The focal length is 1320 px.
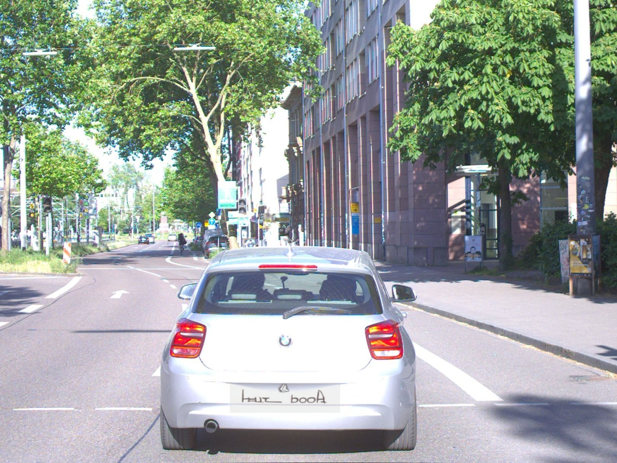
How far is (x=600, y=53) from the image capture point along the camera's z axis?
27.5 m

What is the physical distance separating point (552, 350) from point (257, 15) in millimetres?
57774

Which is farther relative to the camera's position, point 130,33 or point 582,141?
point 130,33

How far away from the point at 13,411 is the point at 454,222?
4118 centimetres

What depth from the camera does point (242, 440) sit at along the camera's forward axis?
27.0ft

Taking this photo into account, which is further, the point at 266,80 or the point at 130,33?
the point at 266,80

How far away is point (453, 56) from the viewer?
1177 inches

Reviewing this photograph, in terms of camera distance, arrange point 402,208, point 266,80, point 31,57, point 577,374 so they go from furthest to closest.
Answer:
point 266,80
point 402,208
point 31,57
point 577,374

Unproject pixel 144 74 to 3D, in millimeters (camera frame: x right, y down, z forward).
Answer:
(-9620, -9153, 77512)

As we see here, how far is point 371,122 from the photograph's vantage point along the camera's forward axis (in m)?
68.8

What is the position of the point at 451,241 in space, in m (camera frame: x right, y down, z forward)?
(5.64, 0.40, 51.97)

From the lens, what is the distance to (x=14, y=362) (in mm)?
16450

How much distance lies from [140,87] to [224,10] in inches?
263

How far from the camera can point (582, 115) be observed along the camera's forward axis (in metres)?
29.7

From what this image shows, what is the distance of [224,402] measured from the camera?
825cm

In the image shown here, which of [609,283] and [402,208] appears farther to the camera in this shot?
[402,208]

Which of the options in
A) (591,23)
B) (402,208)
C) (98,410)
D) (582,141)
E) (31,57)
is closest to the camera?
(98,410)

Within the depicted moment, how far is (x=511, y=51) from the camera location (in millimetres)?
29530

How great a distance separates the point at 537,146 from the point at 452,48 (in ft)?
11.4

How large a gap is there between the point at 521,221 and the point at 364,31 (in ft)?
73.7

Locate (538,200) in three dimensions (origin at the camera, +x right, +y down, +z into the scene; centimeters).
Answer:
(908, -123, 5203)

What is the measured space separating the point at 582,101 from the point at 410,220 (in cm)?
2647

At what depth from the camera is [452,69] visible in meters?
29.9
